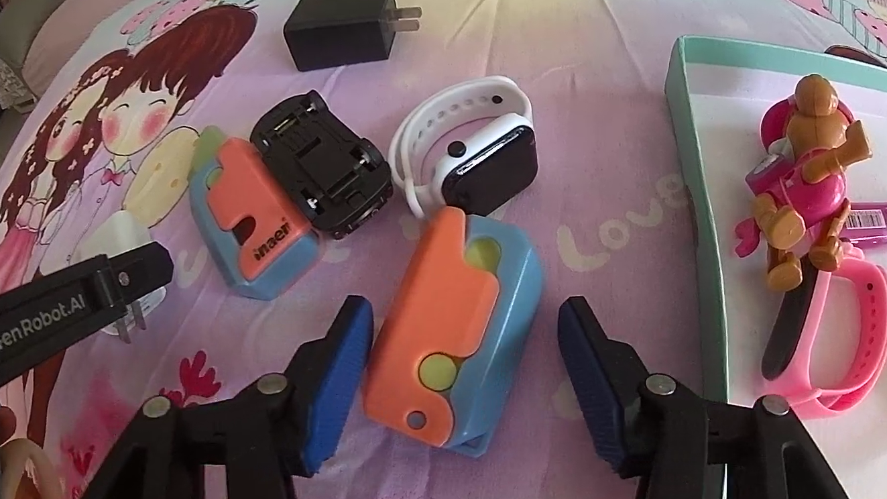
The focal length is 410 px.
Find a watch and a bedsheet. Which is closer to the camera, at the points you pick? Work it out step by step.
Watch: at (485, 169), depth ≈ 12.9 cm
Bedsheet: at (582, 15), depth ≈ 19.5 cm
Comparison: 12.9 < 19.5
Answer: watch
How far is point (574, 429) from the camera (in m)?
0.105
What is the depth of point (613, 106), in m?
0.163
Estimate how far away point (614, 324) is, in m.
0.120
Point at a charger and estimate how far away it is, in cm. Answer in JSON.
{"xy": [344, 24], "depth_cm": 18.0}
